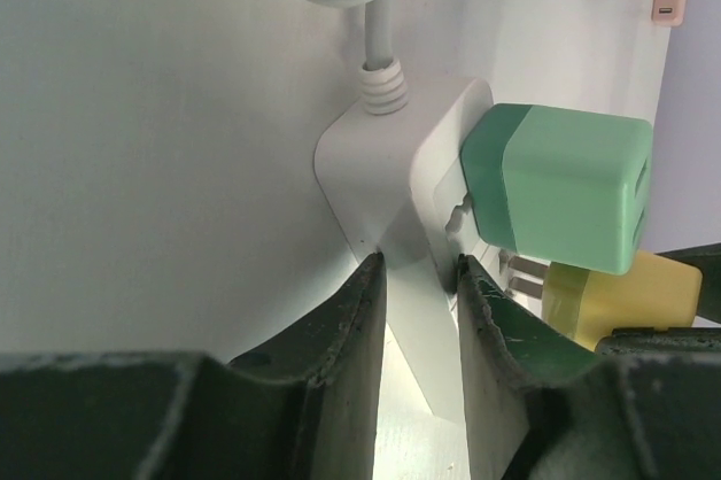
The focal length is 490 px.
### Someone meant to say 'the left one' of the white power strip and the green plug, as the camera sees them, but said 'the right one' by mistake. Which did they intend, the green plug or the white power strip?
the white power strip

### After turning the image 90 degrees counterclockwise, is the white power strip below or above the green plug?
below

